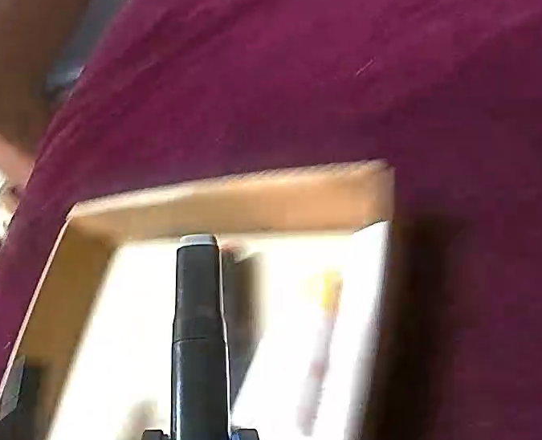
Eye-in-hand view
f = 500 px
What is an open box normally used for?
It is used for holding or storing things.
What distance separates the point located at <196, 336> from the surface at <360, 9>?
9.9 in
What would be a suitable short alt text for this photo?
Black marker-like object above an open box
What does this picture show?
A black marker-like object is held above an open, shallow box with a pale interior, which sits on a dark purple-red cloth.
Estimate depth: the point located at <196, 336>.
4.9 in
